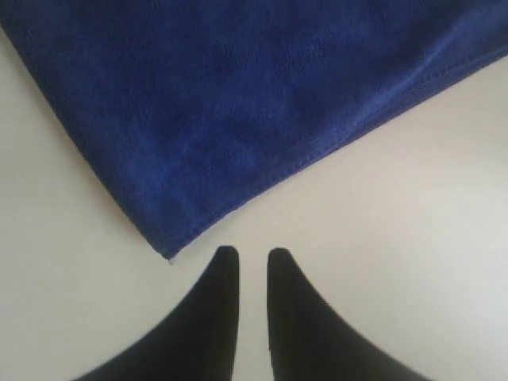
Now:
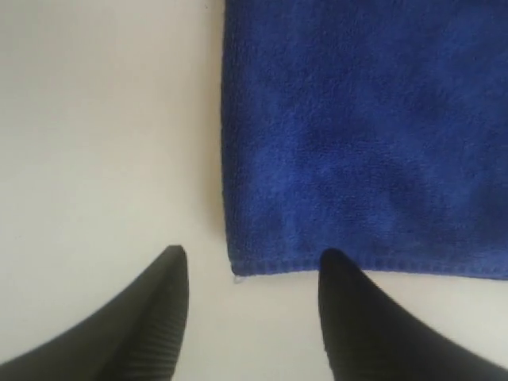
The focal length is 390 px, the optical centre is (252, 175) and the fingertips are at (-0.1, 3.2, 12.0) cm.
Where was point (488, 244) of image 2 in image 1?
[315, 131]
